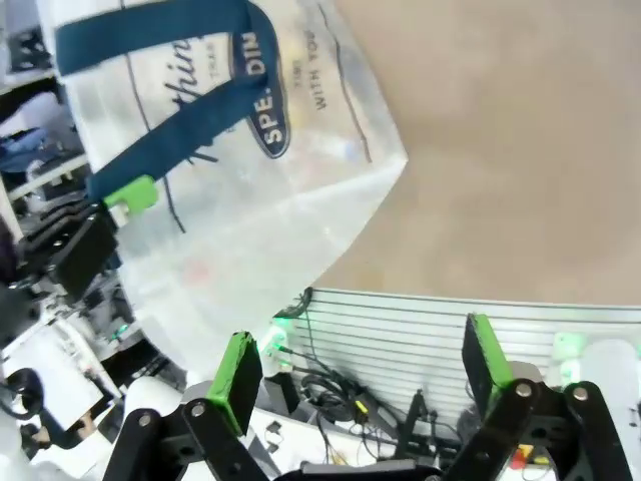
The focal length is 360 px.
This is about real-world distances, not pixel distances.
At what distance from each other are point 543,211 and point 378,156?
0.630 feet

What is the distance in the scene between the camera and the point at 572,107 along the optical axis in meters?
0.290

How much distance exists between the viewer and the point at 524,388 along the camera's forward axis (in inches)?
3.44

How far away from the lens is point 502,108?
1.066ft

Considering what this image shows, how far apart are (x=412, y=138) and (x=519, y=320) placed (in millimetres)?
260

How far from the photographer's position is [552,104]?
29.9 cm

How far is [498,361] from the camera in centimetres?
10.4

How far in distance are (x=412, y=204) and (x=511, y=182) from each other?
0.118 meters

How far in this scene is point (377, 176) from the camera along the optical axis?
1.218 feet

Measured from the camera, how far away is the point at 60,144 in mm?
2374

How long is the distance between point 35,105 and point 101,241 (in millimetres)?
3454

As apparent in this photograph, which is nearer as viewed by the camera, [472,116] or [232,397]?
[232,397]

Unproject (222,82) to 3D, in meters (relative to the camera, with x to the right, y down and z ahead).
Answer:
(-0.080, -0.129, 0.259)

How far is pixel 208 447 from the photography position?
3.18 inches

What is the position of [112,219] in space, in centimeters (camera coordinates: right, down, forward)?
(-15.2, -2.0, 22.9)

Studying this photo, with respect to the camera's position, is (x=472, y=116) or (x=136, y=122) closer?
(x=136, y=122)

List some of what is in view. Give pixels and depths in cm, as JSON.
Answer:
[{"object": "bag", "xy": [251, 180], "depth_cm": 30.5}]
